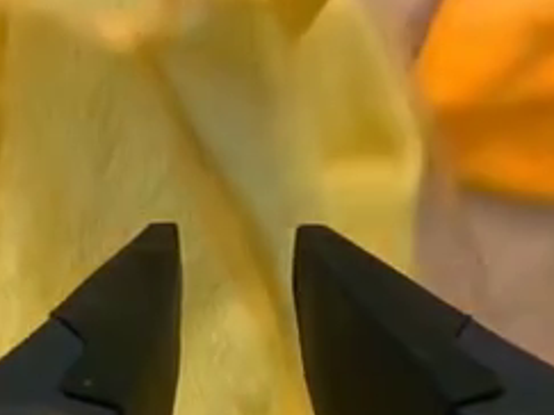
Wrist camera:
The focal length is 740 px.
which of the point at [482, 274] and the point at [320, 365] does the camera see from farther away point at [482, 274]
Say the depth of the point at [532, 270]. In millimetres, please. Just the number. 334
How far away from the viewer does the point at [511, 135] sit in millimetres? Just the number. 318
